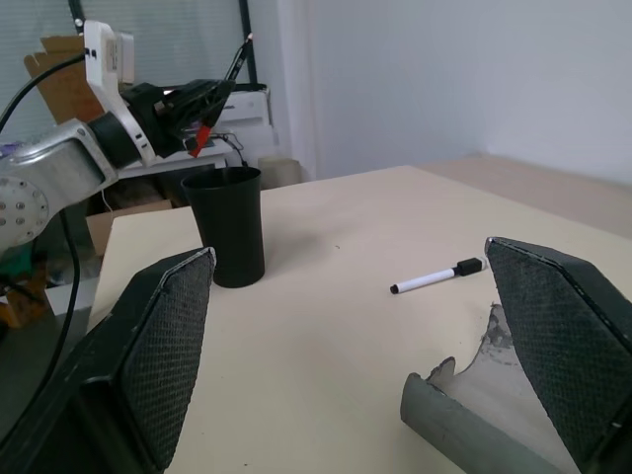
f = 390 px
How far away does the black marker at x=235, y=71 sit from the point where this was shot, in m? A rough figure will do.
0.37 meters
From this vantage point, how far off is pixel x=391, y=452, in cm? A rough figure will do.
22 centimeters
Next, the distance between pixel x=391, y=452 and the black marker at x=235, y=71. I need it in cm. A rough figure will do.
34 centimeters
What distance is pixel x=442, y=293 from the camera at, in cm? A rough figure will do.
37 centimeters
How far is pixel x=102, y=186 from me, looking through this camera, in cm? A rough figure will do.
34 centimeters
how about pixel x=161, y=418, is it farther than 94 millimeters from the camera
no
